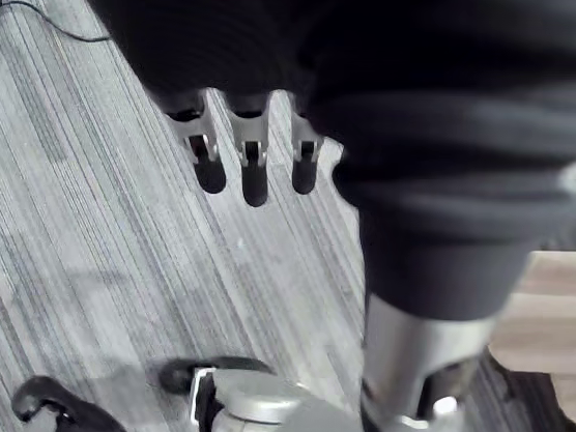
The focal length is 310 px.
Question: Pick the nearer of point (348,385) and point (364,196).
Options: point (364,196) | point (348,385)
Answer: point (364,196)

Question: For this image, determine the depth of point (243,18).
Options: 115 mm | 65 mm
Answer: 65 mm

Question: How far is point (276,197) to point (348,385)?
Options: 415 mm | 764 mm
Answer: 415 mm

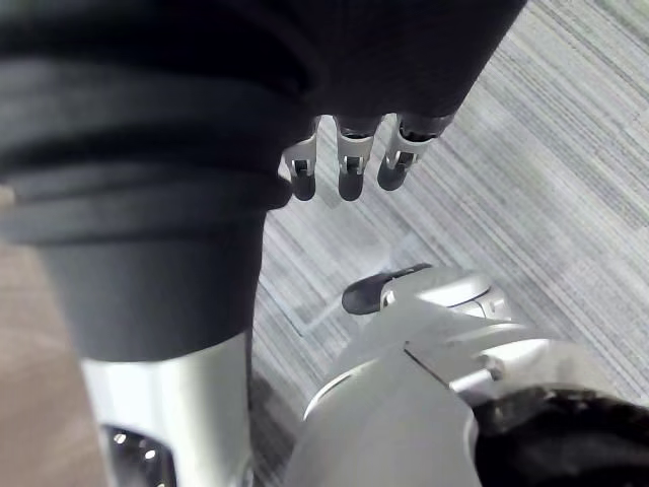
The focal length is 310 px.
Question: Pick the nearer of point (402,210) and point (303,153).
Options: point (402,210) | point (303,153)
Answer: point (303,153)

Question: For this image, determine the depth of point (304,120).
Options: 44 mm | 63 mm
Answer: 63 mm

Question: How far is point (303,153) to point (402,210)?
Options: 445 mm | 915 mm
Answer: 445 mm

